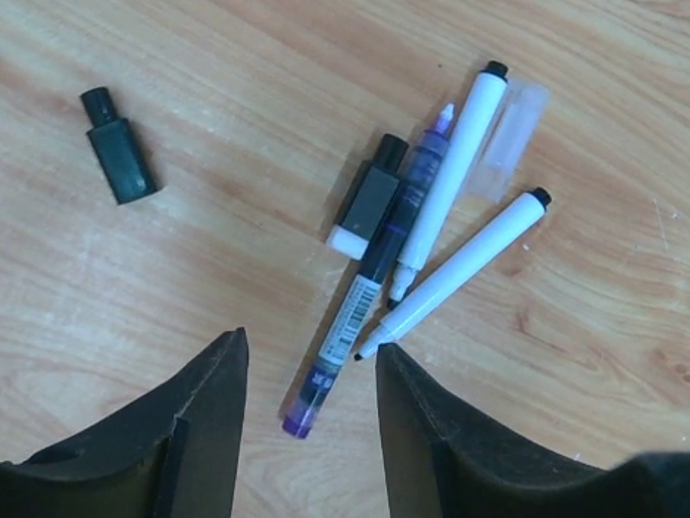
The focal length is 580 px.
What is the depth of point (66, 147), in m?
0.175
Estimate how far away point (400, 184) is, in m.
0.183
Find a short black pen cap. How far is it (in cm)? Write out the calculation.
Pixel: (119, 164)
Edges: (91, 91), (139, 198)
Apparent size = sqrt((139 - 91)**2 + (198 - 91)**2) = 117 px
Actual size ~ 3.3 cm
Depth = focal length * actual size / apparent size = 580 * 3.3 / 117 = 16.4 cm
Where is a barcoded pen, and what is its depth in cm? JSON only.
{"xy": [350, 315], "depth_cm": 18.7}
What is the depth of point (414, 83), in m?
0.188
